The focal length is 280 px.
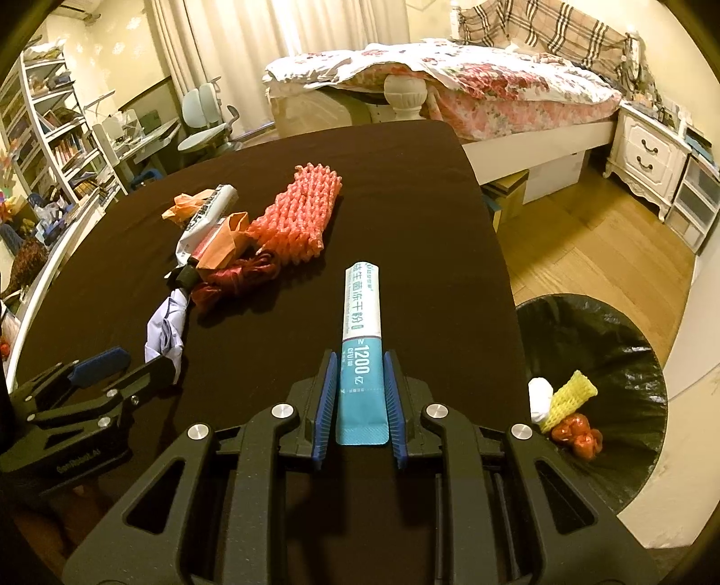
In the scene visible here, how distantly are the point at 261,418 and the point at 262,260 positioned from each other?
0.111 metres

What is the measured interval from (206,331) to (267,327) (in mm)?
48

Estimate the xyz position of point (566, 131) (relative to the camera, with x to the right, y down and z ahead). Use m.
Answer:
(0.871, -0.676, 0.787)

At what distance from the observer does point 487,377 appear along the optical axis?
0.115 metres

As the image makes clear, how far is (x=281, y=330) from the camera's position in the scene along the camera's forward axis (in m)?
0.153

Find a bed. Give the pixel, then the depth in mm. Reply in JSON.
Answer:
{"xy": [473, 90], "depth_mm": 499}

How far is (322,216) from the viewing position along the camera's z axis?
0.608 feet

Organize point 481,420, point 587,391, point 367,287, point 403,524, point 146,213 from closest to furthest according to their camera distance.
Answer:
point 403,524
point 481,420
point 367,287
point 587,391
point 146,213

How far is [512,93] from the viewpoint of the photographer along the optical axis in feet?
1.806

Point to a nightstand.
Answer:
[648,149]

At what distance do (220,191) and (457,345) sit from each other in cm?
22.5

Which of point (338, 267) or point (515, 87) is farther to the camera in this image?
point (515, 87)

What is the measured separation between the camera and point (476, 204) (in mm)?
192

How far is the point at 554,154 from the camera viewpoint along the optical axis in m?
0.859

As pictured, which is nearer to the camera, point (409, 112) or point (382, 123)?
point (382, 123)

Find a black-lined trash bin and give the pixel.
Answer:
[599,360]

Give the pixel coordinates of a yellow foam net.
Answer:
(569, 398)

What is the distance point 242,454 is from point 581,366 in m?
0.377

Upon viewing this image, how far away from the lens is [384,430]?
0.344 feet

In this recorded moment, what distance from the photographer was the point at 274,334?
152 mm

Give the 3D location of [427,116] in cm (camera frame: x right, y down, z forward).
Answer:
(14.9, -39.2, 52.2)
